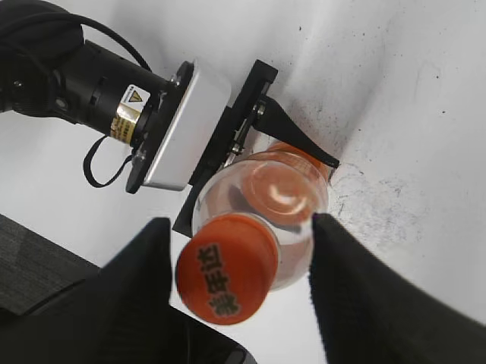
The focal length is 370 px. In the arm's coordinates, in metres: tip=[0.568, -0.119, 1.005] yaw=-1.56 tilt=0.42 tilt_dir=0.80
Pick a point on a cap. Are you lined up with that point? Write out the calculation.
Cap: pixel (226, 266)
Going straight down, the gripper lands at: (241, 246)
Gap right in the picture ~ 0.003 m
Gap up in the picture ~ 0.003 m
Picture right, in the arm's axes = (cos(yaw), sin(yaw)) = (cos(-1.56), sin(-1.56)) = (0.011, -1.000)
Picture up, in the arm's axes = (-sin(yaw), cos(yaw)) = (1.000, 0.011)
Move = gap right * picture right + gap up * picture up = 0.003 * (0.011, -1.000) + 0.003 * (1.000, 0.011) = (0.003, -0.003) m
Goal = tip + move = (0.568, -0.119) + (0.003, -0.003) = (0.571, -0.122) m
Length of the move = sqrt(0.003**2 + (-0.003)**2) = 0.004 m
Lined up (within 0.02 m)? 0.004 < 0.02, so yes
